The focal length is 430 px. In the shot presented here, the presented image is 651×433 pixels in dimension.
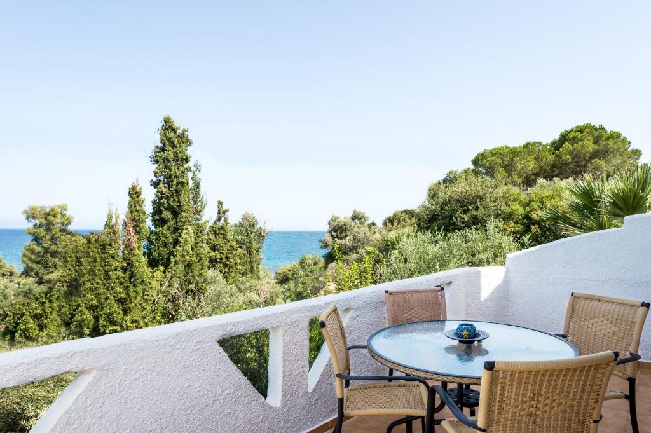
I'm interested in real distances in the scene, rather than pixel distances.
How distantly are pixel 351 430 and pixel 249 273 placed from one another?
2221cm

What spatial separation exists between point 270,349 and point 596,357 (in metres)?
1.64

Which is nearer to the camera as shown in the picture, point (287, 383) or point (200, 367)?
point (200, 367)

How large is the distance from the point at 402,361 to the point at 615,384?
7.83 feet

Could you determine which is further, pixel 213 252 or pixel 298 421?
pixel 213 252

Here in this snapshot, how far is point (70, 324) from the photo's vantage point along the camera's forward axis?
1848cm

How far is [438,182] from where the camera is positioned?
62.0 ft

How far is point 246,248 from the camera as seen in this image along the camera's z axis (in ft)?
87.7

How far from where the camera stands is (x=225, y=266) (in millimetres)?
22797

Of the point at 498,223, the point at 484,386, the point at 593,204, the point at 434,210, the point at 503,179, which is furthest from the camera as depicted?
the point at 503,179

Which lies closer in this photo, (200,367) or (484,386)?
(484,386)

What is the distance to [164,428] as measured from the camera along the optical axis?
1.95m

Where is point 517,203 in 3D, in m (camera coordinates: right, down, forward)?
(5.58, -0.39, 12.59)

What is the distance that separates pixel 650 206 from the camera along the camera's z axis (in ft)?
15.9

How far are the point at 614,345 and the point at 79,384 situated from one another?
2.73 meters

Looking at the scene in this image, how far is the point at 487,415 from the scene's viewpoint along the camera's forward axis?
1.42 meters

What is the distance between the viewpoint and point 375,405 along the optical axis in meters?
2.05

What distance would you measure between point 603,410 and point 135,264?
18203 mm

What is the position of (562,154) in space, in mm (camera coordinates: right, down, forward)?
(12268, -3227, 22453)

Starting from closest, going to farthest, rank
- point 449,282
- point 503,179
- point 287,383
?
point 287,383, point 449,282, point 503,179

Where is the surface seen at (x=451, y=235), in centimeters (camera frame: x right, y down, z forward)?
(287, 43, 987)

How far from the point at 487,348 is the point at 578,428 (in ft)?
2.25

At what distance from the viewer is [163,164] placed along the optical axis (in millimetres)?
20344
